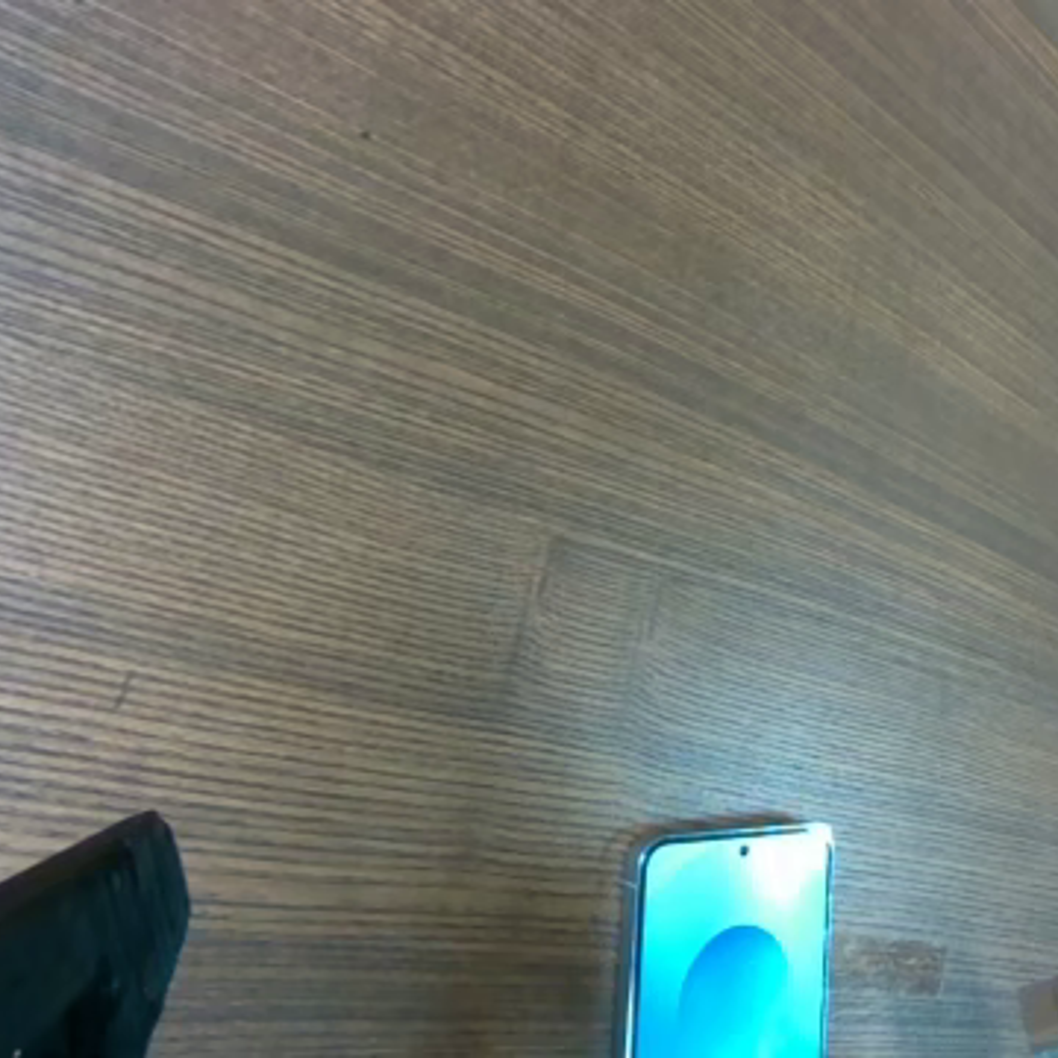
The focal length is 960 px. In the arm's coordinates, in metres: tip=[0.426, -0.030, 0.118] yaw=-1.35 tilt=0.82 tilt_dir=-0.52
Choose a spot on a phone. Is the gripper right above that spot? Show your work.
Phone: at (727, 924)
Spot straight below the gripper: (286, 745)
Gap right in the picture ~ 0.118 m
Gap up in the picture ~ -0.054 m
Picture right, in the arm's axes = (cos(yaw), sin(yaw)) = (cos(-1.35), sin(-1.35)) = (0.219, -0.976)
Picture up, in the arm's axes = (-sin(yaw), cos(yaw)) = (0.976, 0.219)
Move = gap right * picture right + gap up * picture up = 0.118 * (0.219, -0.976) + (-0.054) * (0.976, 0.219) = (-0.027, -0.127) m
New position = tip + move = (0.426, -0.030) + (-0.027, -0.127) = (0.399, -0.157) m
Distance to move = sqrt((-0.027)**2 + (-0.127)**2) = 0.130 m
Lined up (within 0.02 m)? 0.130 >= 0.02, so no
